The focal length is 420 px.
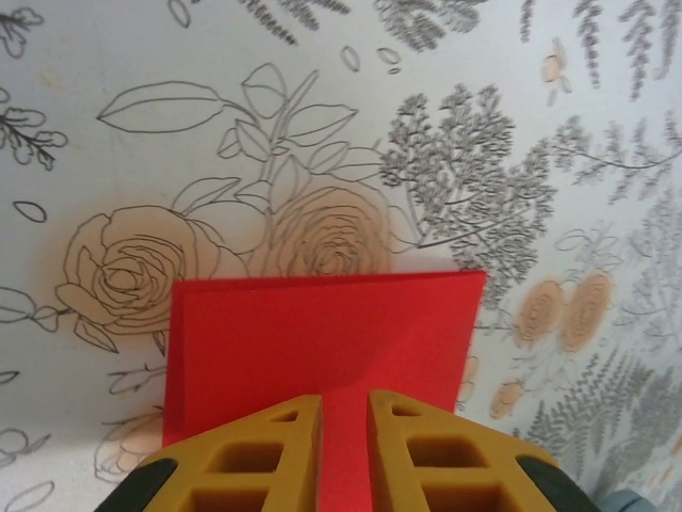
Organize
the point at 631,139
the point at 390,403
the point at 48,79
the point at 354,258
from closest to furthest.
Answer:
the point at 48,79, the point at 390,403, the point at 354,258, the point at 631,139

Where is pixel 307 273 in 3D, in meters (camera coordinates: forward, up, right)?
(0.100, -0.004, -0.007)

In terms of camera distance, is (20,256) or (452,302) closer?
(20,256)

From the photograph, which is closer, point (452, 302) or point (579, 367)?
point (452, 302)

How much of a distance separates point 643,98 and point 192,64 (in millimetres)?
168

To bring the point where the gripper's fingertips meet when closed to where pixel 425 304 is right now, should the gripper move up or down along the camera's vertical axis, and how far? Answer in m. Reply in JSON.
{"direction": "up", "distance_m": 0.022}

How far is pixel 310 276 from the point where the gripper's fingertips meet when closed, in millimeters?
32

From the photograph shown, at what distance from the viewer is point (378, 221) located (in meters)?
0.107

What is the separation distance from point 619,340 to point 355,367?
0.628 feet

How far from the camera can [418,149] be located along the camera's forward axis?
106mm

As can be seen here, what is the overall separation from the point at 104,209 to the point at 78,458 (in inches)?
2.02

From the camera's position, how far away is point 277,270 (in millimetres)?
95

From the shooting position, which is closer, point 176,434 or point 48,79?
point 48,79

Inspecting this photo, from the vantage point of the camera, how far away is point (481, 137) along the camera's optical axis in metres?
0.117

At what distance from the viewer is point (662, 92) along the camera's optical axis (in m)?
0.165

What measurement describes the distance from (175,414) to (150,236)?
1.52 inches

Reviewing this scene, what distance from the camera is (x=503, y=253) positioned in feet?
0.461

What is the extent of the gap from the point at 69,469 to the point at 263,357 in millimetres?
44

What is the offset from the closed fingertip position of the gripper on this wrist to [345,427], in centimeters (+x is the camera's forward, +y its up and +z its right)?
(1.8, -1.0, 0.1)

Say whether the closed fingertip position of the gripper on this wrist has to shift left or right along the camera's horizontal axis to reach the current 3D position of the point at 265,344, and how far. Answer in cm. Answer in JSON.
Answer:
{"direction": "left", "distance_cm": 1.7}

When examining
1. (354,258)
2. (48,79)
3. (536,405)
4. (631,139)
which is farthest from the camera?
(536,405)

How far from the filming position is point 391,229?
110 millimetres

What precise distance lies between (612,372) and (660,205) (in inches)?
3.82

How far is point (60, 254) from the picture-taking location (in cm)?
7.1

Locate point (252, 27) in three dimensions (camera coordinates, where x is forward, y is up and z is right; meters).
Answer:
(0.076, 0.042, -0.015)

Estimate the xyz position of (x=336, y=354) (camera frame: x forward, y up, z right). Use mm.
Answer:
(100, -24, 0)

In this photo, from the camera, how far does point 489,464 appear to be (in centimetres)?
6.1
